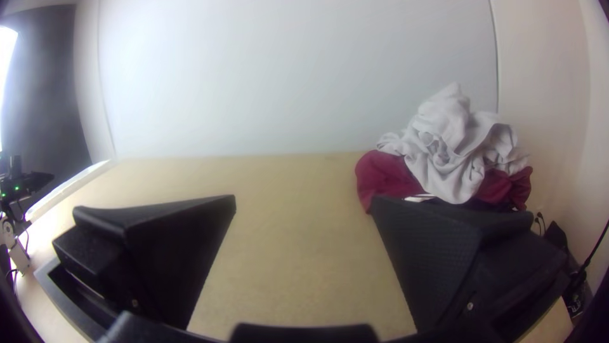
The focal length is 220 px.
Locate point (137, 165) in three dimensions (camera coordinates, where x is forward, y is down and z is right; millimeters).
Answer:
(658, 76, -645)

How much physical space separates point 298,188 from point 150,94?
81.1 cm

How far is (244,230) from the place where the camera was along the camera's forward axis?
30.9 centimetres

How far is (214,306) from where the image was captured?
0.580ft

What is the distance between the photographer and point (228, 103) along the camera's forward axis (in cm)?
70.2

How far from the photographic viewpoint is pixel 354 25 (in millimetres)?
550

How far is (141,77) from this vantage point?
74.4 cm

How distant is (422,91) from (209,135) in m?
0.748

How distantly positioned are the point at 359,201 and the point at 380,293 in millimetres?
181

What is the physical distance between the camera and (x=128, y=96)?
795mm

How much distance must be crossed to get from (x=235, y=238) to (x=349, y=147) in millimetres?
472

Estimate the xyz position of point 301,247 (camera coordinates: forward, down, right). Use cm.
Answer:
(26.7, 13.4, -0.5)

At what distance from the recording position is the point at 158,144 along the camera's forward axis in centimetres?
83.4

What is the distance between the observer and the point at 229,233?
0.304 m

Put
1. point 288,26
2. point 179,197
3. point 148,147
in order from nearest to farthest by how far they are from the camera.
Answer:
point 179,197 < point 288,26 < point 148,147

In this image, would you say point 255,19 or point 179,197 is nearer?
point 179,197

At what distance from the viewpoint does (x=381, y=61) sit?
0.572 meters

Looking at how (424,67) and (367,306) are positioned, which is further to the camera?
(424,67)

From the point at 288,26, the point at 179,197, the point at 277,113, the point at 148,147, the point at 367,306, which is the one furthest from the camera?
the point at 148,147

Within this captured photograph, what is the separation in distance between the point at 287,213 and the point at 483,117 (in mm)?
320

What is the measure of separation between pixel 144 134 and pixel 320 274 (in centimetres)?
101.8

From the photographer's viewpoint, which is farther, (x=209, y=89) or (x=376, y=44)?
(x=209, y=89)

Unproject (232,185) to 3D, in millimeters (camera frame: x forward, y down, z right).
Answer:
(455, 88, -159)
